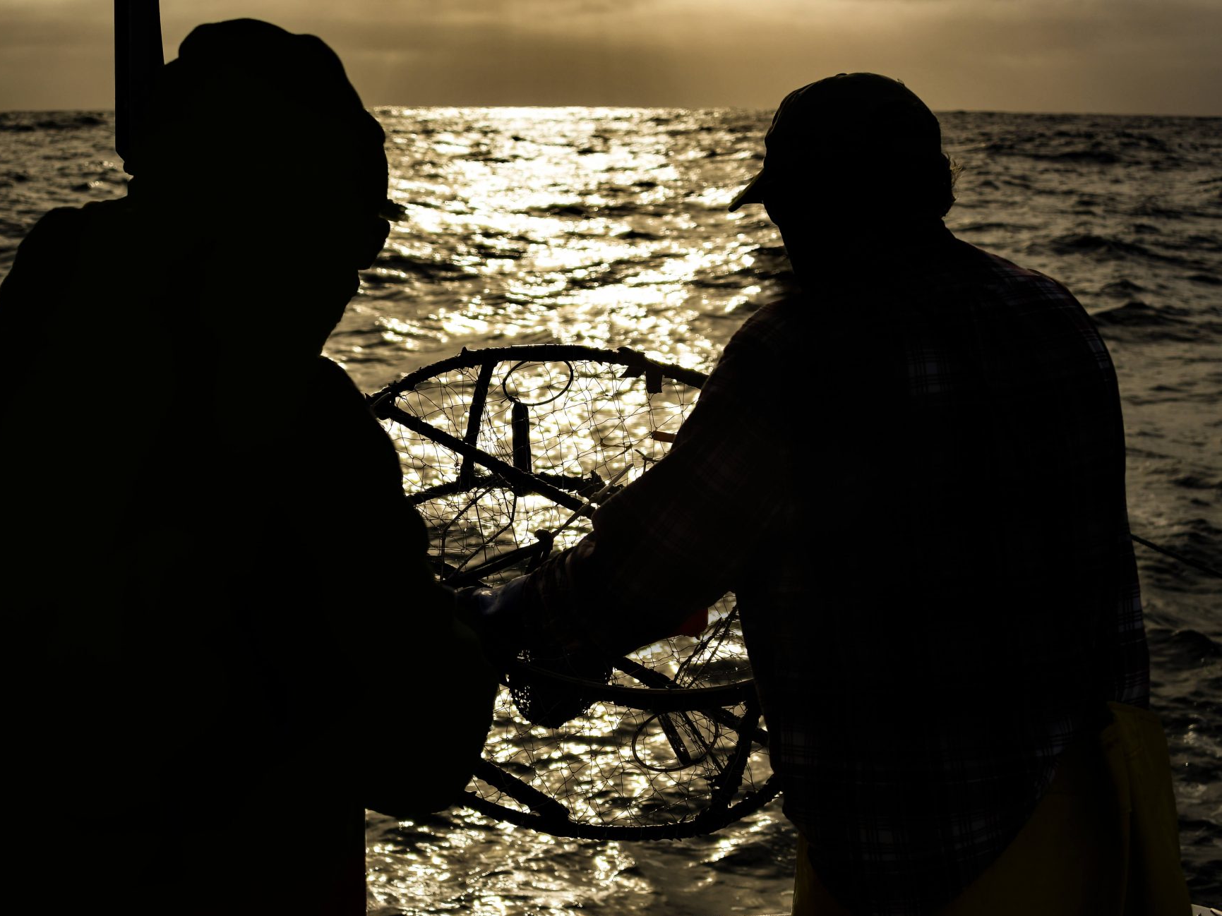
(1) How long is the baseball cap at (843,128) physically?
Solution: ~0.26 m.
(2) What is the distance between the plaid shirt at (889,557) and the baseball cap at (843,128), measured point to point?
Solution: ~0.51 m.
